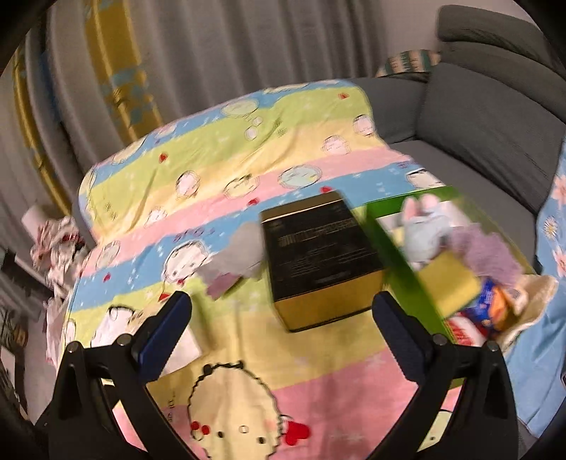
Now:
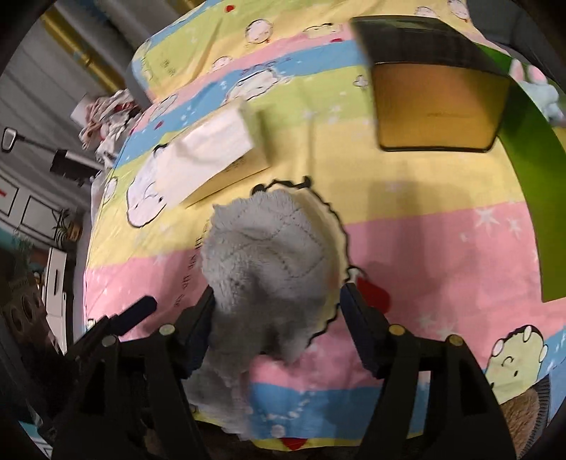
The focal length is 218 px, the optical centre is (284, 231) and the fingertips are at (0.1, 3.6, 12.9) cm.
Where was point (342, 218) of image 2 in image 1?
[269, 387]
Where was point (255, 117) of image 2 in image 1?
[192, 301]
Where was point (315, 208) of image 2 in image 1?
[250, 382]
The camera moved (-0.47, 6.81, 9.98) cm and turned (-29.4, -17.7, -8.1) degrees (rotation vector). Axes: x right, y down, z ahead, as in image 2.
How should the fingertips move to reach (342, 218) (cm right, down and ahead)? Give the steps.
In image 1: (269, 387)
Lens distortion: too large to triangulate
Depth ≈ 16.4 cm
Right of the camera = (x − centre x) × depth / focal length = (342 − 284) × 16.4 / 218 = 4.4 cm
Down from the camera = (y − centre y) × depth / focal length = (218 − 231) × 16.4 / 218 = -1.0 cm
Offset = (right, down, depth) − fingertips = (4.4, -1.0, 16.4) − (0.1, 3.6, 12.9) = (4.3, -4.6, 3.5) cm
Between the fingers? no
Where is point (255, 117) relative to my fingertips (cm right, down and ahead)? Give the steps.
In image 1: (192, 301)
Lens distortion: too large to triangulate
Depth ≈ 23.2 cm
Right of the camera ≈ -3.4 cm
Down from the camera ≈ -13.6 cm
Offset = (right, down, depth) − fingertips = (-3.4, -13.6, 23.2) − (0.1, 3.6, 12.9) = (-3.5, -17.2, 10.3) cm
Between the fingers? no
